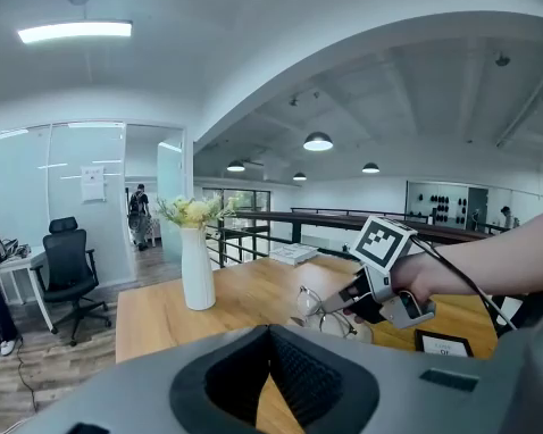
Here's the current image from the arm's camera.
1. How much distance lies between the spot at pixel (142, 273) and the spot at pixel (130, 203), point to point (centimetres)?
214.6cm.
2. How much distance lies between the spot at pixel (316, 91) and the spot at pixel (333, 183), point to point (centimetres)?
439.3cm.
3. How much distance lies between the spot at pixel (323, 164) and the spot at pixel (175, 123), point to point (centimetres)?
592.0cm.
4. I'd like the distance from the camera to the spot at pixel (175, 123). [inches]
95.2in.
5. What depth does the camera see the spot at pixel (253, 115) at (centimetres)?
422.9cm.
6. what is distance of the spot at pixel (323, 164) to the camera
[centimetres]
703.2cm.
